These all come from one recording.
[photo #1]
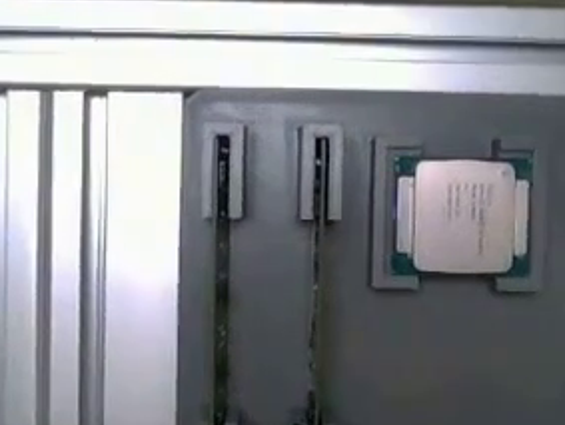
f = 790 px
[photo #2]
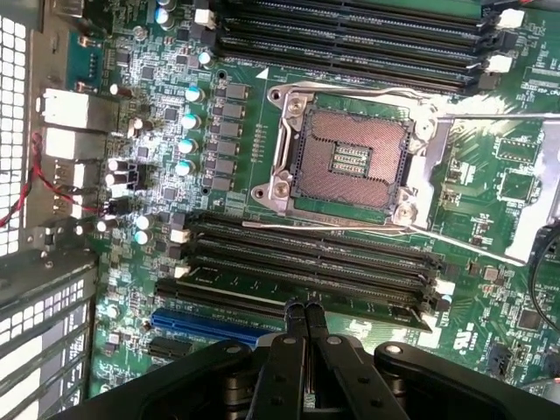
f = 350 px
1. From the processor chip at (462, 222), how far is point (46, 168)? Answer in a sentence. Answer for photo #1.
From the processor chip at (462, 222) to point (46, 168) it is 6 inches.
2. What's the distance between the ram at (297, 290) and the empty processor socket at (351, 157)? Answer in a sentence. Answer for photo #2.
The direct distance between the ram at (297, 290) and the empty processor socket at (351, 157) works out to 3 inches.
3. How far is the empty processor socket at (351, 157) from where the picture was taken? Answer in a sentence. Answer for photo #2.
The distance between the lens and the empty processor socket at (351, 157) is 8 inches.
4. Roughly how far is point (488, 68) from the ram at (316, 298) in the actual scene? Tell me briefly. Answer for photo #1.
Point (488, 68) and the ram at (316, 298) are 4 inches apart.
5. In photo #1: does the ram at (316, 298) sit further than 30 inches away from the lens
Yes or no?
No
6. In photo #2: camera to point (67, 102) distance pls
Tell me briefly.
The range from the camera to point (67, 102) is 7 inches.
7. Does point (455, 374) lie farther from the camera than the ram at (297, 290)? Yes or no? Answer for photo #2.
No
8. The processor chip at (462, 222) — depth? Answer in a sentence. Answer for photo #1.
The range from the camera to the processor chip at (462, 222) is 12 inches.
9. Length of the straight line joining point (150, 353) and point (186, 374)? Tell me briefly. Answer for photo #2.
The straight-line distance between point (150, 353) and point (186, 374) is 6 inches.
